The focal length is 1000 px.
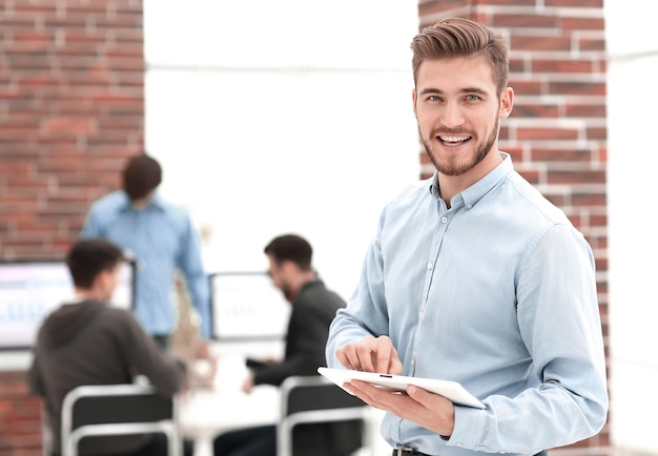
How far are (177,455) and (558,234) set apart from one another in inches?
98.7

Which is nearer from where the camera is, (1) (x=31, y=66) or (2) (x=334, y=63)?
(1) (x=31, y=66)

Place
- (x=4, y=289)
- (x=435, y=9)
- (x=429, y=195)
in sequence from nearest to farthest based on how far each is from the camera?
(x=429, y=195), (x=435, y=9), (x=4, y=289)

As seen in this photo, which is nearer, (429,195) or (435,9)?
(429,195)

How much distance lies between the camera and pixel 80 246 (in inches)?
147

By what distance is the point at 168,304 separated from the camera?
4.67 meters

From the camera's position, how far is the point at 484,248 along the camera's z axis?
1632 mm

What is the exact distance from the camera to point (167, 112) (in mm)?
6594

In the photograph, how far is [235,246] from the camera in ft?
21.8

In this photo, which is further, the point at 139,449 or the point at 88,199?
the point at 88,199

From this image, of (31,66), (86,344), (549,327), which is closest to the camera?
(549,327)

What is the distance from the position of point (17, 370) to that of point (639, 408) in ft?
11.0

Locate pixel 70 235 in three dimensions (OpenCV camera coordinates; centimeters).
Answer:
(-137, 4, 530)

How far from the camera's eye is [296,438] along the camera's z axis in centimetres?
384

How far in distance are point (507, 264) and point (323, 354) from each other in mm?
2269

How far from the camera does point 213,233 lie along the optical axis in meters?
6.52

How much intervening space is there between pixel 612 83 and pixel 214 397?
10.4 ft

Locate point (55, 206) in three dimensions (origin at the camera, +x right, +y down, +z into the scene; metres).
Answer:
(-1.45, -0.11, 5.28)

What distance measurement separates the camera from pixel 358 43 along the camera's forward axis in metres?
6.99

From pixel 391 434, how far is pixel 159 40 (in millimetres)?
5236

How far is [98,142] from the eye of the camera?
5250 millimetres

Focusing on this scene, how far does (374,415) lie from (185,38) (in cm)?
349

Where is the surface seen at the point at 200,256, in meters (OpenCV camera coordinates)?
(-0.61, 0.14, 4.73)
